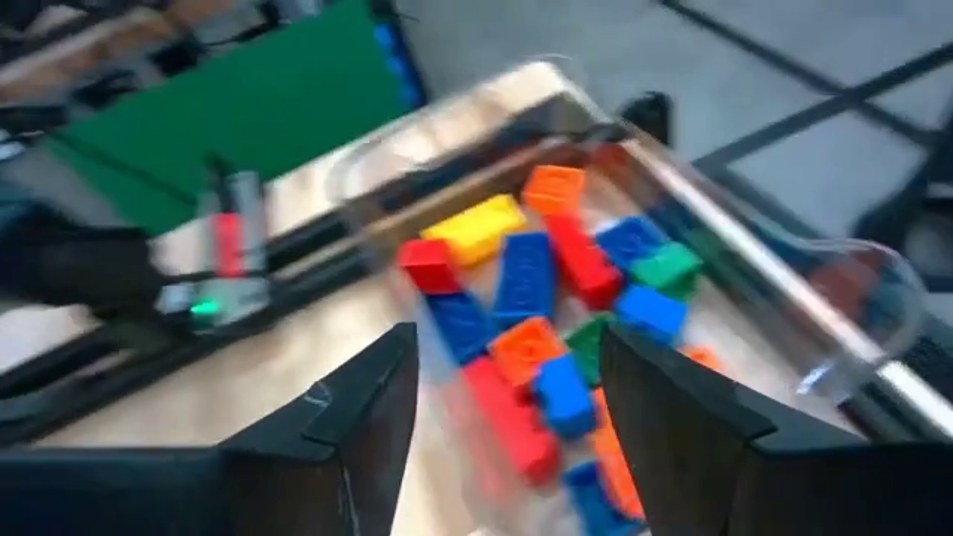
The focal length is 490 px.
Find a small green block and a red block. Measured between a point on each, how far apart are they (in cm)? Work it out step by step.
Small green block: at (584, 340), depth ~ 26.6 cm
Red block: at (593, 277), depth ~ 28.4 cm
Gap in the image plane ~ 3.5 cm
Depth gap = 28.4 - 26.6 = 1.8 cm
Total distance = sqrt(gap in the image plane**2 + depth gap**2) = sqrt(3.5**2 + 1.8**2) = 3.9 cm
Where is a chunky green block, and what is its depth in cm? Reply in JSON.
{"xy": [670, 268], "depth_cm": 27.2}
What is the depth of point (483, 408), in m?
0.26
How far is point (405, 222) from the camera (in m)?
0.38
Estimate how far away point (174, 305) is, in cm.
36.3
